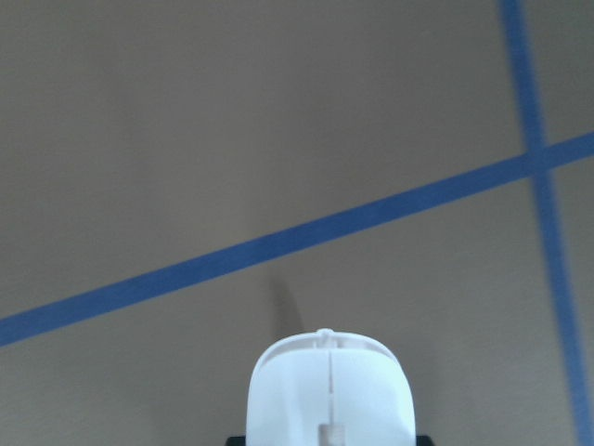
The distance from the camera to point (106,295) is 0.173 m.
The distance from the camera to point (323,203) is 0.186 m.
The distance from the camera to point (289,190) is 0.183 m.
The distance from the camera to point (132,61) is 0.169 m.
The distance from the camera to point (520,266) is 0.204 m.
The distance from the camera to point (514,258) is 0.204 m.
